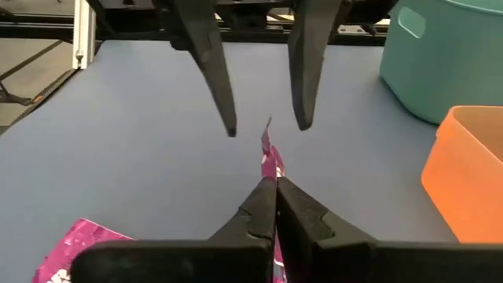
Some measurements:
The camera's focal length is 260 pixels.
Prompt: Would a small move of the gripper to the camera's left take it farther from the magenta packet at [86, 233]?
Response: No

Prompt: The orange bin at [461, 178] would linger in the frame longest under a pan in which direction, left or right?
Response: Right

